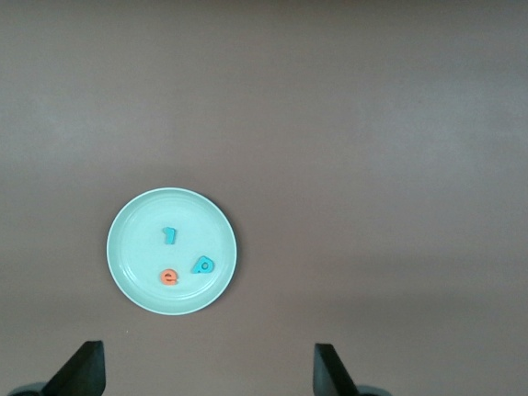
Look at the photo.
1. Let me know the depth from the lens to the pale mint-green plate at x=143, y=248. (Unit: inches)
around 22.1 inches
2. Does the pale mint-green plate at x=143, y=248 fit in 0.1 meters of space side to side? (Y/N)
N
